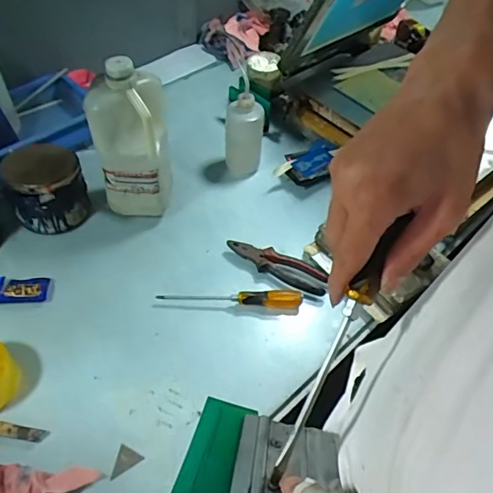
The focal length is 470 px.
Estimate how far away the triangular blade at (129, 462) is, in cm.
64.7
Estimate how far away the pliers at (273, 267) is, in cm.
84.7
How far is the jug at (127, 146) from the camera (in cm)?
83.1
